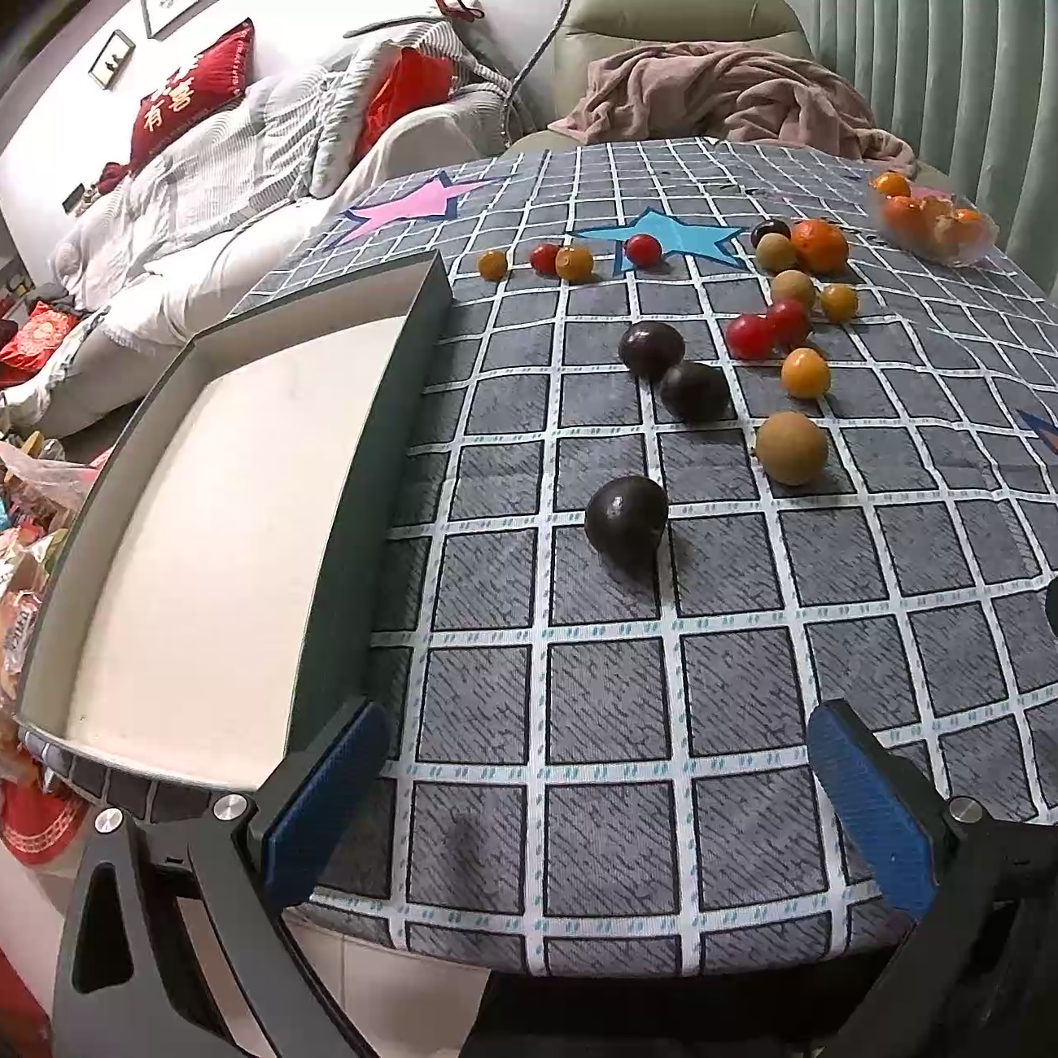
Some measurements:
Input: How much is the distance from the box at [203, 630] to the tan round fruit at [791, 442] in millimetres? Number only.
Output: 237
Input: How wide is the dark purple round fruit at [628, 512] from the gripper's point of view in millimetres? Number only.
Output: 24
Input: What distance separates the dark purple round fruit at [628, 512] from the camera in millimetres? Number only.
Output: 149
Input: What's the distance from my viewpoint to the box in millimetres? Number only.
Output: 158
